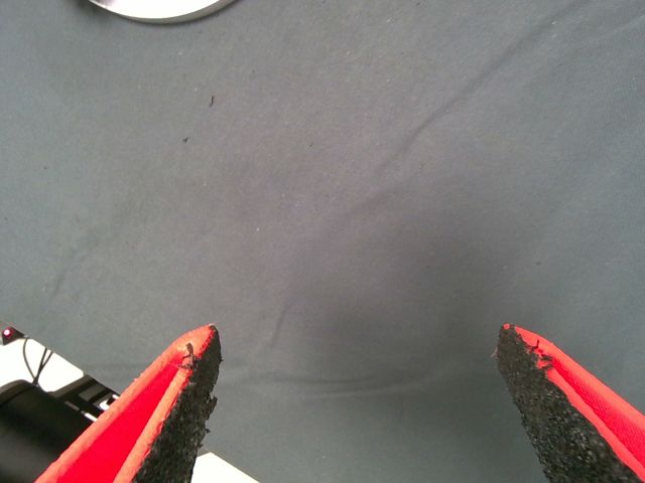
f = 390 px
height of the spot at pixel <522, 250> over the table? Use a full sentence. Relative to the table, the height of the spot at pixel <522, 250> is 0.0 cm.
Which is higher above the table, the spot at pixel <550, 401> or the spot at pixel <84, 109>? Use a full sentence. Of the spot at pixel <550, 401> and the spot at pixel <84, 109>, the spot at pixel <550, 401> is higher.
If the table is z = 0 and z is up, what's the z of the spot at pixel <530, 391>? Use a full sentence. Measured up from the table, the spot at pixel <530, 391> is at 10.7 cm.
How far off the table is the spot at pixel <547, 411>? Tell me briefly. The spot at pixel <547, 411> is 11.3 cm above the table.
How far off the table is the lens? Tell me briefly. The lens's height over the table is 18.6 cm.
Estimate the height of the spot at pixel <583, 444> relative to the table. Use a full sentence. Relative to the table, the height of the spot at pixel <583, 444> is 12.3 cm.
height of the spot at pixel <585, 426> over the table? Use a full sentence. Measured up from the table, the spot at pixel <585, 426> is at 12.3 cm.
